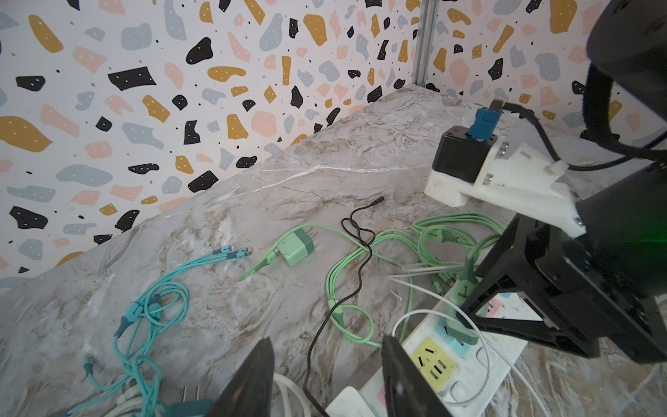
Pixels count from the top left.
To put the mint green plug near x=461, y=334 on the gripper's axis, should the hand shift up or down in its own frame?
Down.
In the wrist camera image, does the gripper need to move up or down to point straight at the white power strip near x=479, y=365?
Down.
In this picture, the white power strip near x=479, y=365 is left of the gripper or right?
Right.
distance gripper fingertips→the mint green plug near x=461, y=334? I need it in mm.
180 mm.
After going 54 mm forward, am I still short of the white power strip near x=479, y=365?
Yes.
